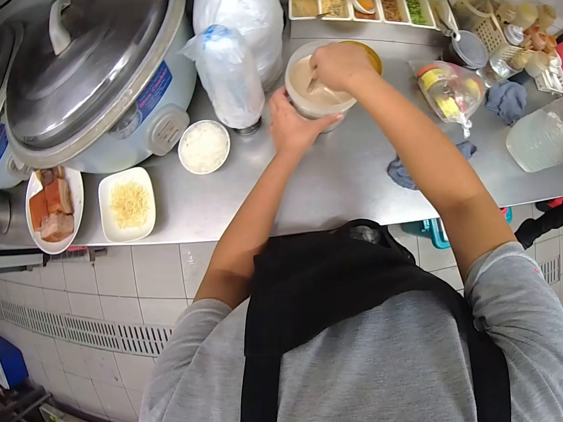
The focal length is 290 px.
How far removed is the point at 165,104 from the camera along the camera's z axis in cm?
48.3

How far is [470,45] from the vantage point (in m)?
0.513

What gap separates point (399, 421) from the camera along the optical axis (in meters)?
0.136

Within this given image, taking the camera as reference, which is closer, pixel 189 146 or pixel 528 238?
pixel 189 146

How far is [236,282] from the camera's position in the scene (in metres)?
0.372

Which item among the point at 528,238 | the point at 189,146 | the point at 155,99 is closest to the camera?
the point at 155,99

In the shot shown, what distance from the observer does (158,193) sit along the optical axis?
0.570m

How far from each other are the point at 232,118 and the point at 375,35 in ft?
1.531

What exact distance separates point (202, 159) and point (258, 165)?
14.8cm

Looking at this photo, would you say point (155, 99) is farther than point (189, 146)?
No

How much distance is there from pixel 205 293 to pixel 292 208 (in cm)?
28.5

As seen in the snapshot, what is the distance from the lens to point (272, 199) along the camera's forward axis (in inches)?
17.16

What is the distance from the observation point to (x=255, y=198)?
17.26 inches

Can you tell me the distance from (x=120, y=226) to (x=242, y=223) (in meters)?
0.349

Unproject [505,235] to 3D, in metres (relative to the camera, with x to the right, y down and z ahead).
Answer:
(0.245, 0.032, 0.247)

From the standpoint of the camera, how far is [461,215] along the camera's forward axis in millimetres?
279

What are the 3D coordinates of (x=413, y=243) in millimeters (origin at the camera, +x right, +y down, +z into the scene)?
(593, 155, 1206)

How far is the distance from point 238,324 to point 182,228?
378 mm

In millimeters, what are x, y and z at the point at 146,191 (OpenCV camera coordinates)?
(-302, -37, 584)

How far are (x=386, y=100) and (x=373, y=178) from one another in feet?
0.976

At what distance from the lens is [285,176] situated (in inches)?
17.92

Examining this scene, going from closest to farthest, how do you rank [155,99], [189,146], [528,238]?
[155,99]
[189,146]
[528,238]
